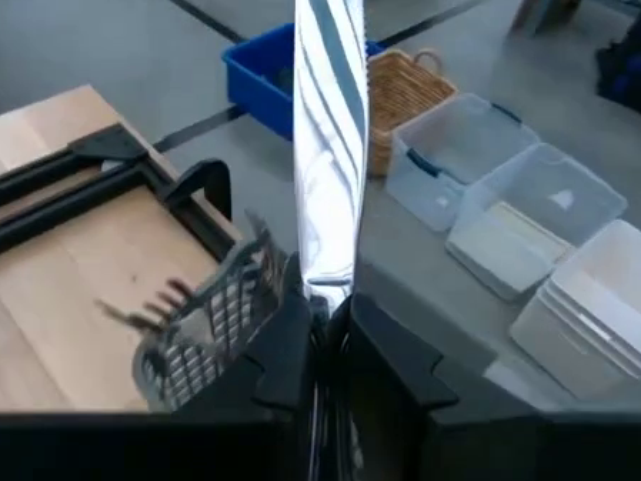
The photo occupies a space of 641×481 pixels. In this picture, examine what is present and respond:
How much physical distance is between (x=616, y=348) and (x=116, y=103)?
185.6 centimetres

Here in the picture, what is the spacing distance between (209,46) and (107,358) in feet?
6.961

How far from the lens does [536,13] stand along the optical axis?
8.308 ft

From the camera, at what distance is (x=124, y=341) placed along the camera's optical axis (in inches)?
14.23

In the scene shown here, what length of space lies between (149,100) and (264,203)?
747 mm

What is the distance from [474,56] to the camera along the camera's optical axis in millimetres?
2393

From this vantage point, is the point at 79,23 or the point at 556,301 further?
the point at 79,23

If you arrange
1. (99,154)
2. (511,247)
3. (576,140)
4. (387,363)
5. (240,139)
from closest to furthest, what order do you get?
(387,363), (99,154), (511,247), (240,139), (576,140)

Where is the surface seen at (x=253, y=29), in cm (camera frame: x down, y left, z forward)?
(-106.5, 34.2, 231.5)

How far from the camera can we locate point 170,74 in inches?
78.33

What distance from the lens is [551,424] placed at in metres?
0.038

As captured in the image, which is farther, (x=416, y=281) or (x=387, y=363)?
(x=416, y=281)

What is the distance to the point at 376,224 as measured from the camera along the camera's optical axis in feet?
5.219

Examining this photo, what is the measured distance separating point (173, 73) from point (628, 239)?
5.872 feet

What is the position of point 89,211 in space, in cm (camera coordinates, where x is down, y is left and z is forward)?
(-2.8, 22.6, 43.6)

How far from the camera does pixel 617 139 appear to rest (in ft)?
6.827

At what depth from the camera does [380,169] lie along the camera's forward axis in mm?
1657

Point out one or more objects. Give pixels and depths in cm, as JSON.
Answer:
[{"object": "shiny table knife", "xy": [327, 130], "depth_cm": 11.5}]
